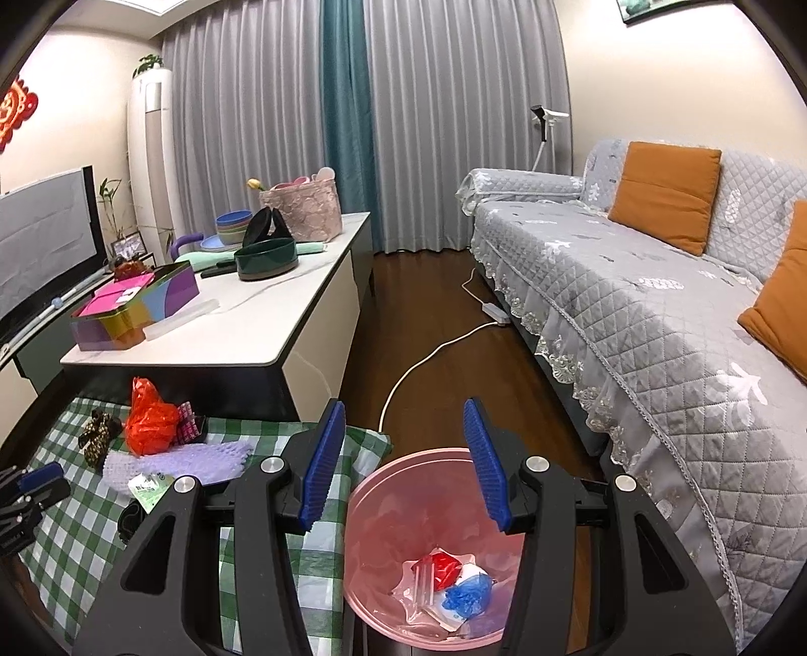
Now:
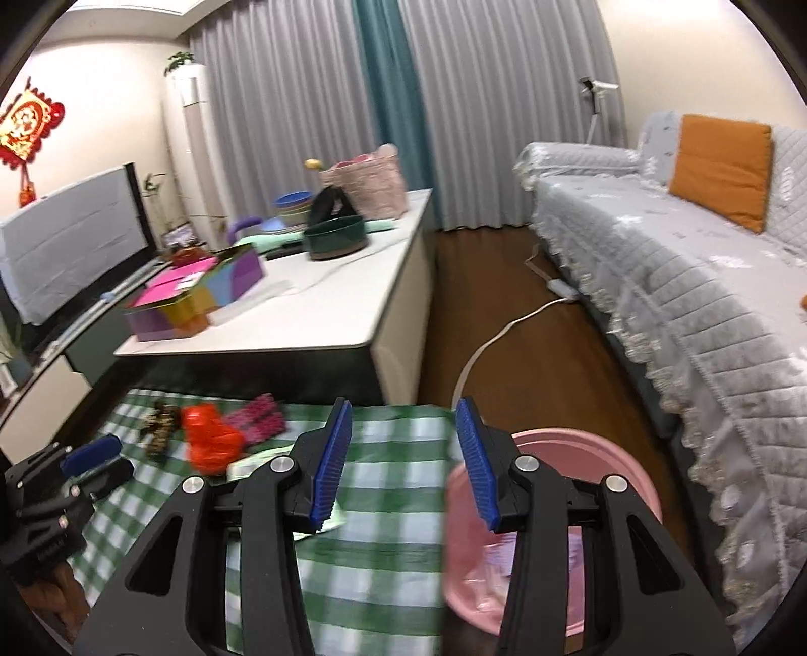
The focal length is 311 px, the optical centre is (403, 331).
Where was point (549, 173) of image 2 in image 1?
[489, 199]
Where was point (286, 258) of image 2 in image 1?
[219, 276]
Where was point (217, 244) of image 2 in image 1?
[163, 257]
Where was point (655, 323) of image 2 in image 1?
[581, 345]
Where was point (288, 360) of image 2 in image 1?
[208, 376]
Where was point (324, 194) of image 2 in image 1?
[259, 215]
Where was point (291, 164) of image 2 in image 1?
[241, 180]
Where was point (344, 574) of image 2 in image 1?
hidden
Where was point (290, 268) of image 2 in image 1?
[221, 287]
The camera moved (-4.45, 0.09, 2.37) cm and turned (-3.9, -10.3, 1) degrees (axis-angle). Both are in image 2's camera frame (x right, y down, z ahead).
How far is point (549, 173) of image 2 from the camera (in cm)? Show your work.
Match in image 1: (489, 199)
Lens distortion: too large to triangulate
Depth ≈ 126.5 cm
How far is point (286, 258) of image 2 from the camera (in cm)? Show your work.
Match in image 1: (219, 276)
Lens distortion: too large to triangulate
Depth ≈ 68.5 cm
